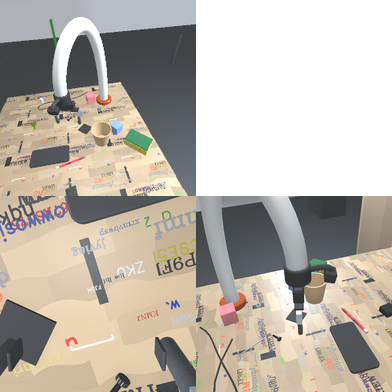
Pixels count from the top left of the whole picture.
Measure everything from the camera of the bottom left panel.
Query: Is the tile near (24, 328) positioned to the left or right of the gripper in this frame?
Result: Left
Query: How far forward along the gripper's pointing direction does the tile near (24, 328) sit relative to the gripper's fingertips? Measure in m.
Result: 0.054 m
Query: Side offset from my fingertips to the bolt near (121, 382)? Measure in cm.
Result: Right 2.7 cm
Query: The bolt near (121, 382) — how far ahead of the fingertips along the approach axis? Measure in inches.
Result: 1.7 in
